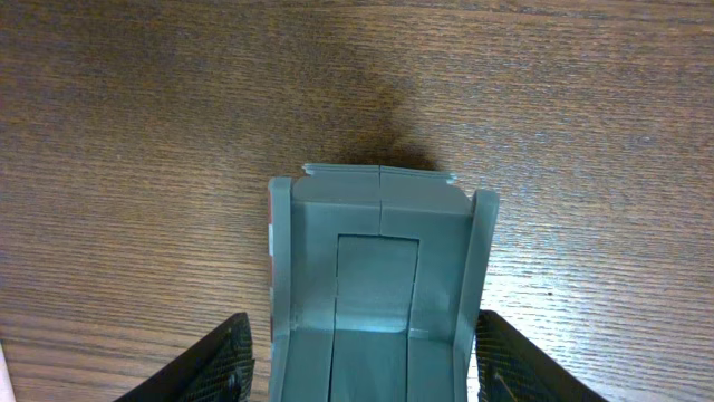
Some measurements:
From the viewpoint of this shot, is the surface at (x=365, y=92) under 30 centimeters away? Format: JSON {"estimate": true}
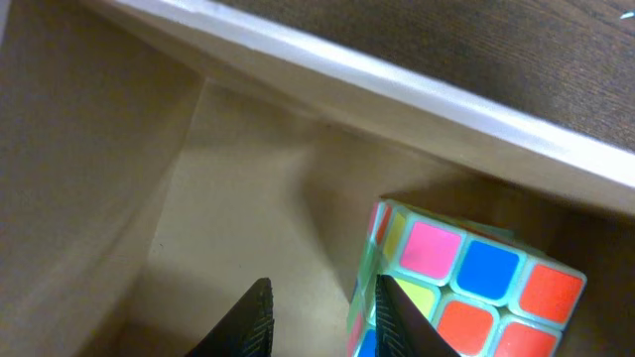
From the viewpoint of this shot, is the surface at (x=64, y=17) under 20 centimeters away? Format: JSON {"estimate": true}
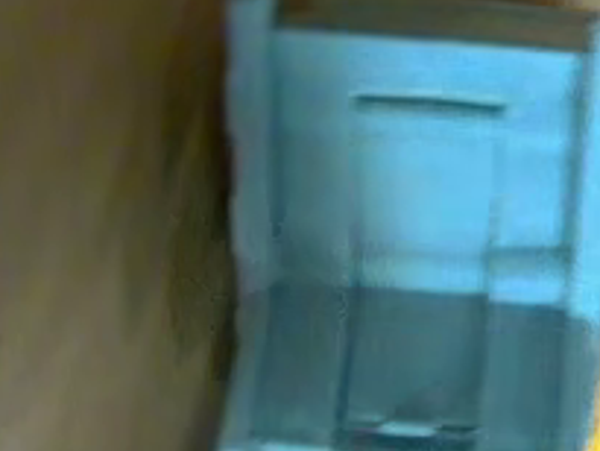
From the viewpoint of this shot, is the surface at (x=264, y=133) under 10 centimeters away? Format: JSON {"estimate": false}
